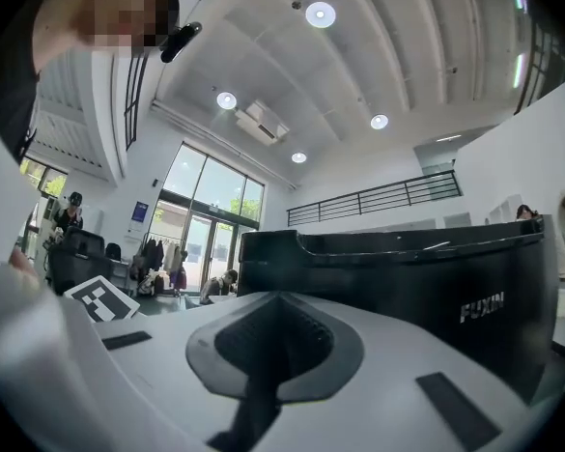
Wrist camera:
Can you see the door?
yes

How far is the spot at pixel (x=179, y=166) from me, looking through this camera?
3.6m

